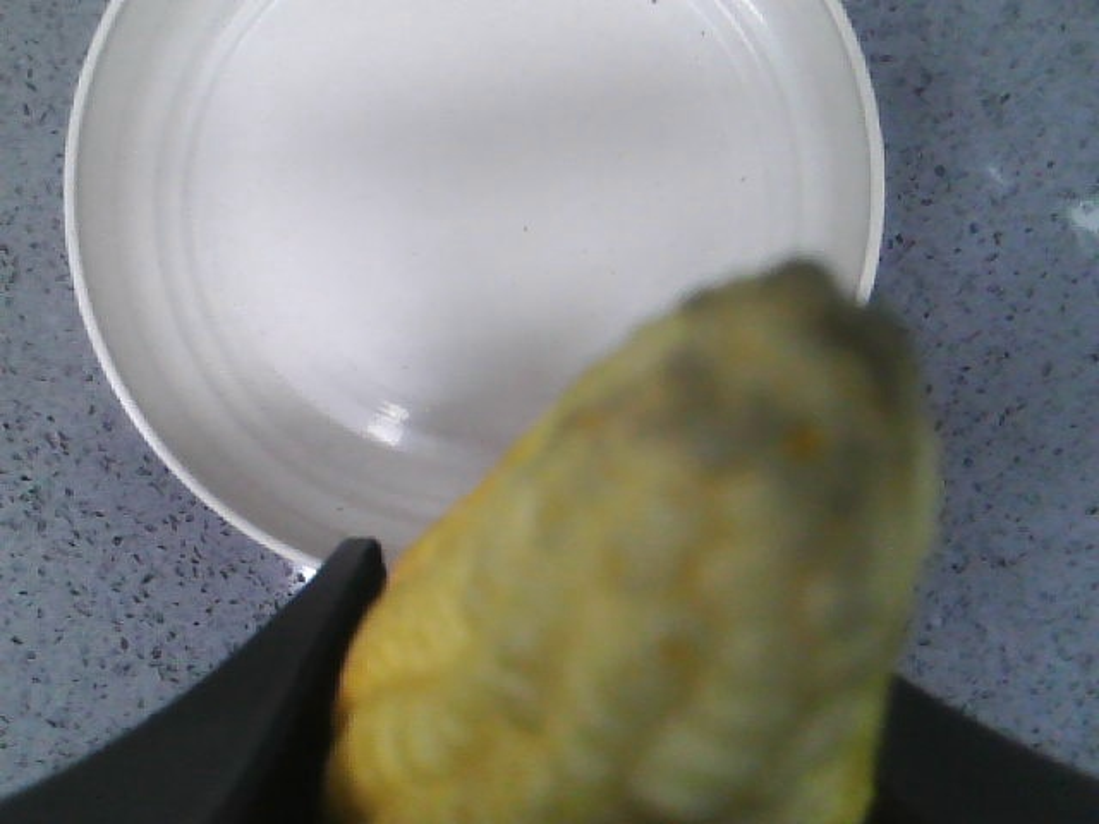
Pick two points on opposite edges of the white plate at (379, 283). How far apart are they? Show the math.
True span ≈ 19.0 cm
Edges: (72, 283), (873, 283)
Span in pixels = 873 - 72 = 801 px
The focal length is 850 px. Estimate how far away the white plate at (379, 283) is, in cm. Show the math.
Distance from the camera = focal length · true span / span in pixels = 850 · 19.0 / 801 = 20.2 cm
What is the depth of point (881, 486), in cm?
6.1
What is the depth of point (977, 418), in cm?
22.4
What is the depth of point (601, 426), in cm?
6.6
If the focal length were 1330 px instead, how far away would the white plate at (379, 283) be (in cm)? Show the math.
Distance from the camera = focal length · true span / span in pixels = 1330 · 19.0 / 801 = 31.5 cm
